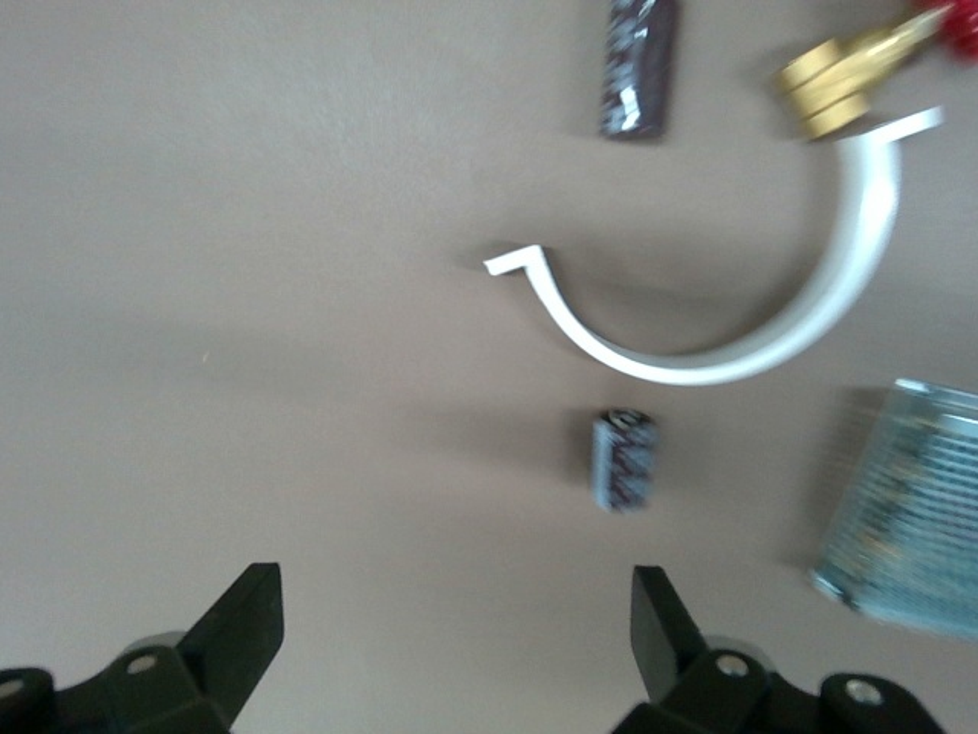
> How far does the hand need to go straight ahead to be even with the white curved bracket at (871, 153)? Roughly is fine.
Roughly 10 centimetres.
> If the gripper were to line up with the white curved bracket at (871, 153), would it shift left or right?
right
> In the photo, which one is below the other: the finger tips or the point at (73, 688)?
The point at (73, 688).
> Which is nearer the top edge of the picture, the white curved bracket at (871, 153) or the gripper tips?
The white curved bracket at (871, 153).
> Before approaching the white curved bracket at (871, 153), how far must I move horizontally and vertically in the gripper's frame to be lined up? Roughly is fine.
Right: 17 centimetres; up: 15 centimetres.
